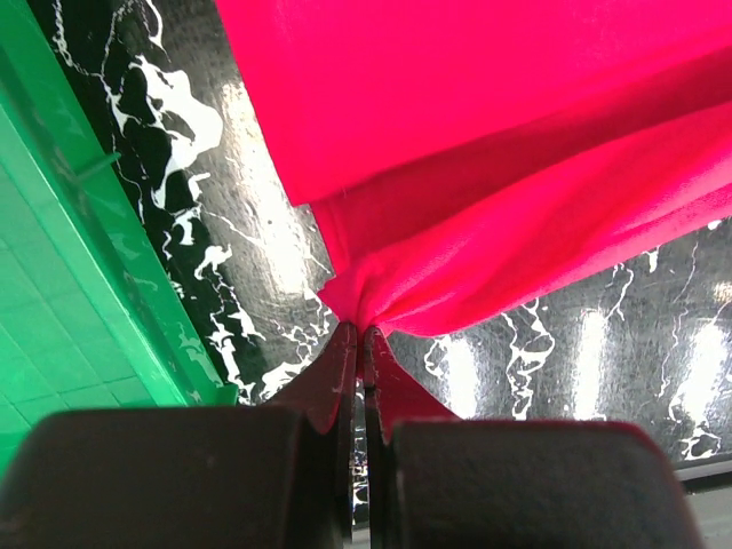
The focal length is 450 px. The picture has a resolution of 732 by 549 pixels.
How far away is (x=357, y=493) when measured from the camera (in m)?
0.089

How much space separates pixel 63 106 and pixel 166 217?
5.4cm

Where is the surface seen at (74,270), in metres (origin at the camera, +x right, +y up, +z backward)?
(-0.089, 0.003, -0.134)

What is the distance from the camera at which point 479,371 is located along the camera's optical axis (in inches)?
10.14

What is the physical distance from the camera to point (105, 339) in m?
0.220

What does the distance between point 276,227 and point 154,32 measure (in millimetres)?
86

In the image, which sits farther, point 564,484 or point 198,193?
point 198,193

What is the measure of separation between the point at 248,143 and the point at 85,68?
63 mm

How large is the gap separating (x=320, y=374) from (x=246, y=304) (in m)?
0.132

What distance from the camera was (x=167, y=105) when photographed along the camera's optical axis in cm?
17.1

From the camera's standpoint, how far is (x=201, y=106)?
173 millimetres

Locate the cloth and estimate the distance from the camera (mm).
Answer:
[493,137], 186 mm

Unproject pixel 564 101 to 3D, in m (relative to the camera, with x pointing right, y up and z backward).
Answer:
(0.081, 0.073, -0.181)

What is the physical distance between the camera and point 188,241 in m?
0.200

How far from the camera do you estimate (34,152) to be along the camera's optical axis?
4.63 inches

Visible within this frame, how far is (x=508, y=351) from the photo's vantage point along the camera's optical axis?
9.94 inches

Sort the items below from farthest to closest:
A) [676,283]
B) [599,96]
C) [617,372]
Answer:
[617,372], [676,283], [599,96]

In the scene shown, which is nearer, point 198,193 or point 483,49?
point 483,49
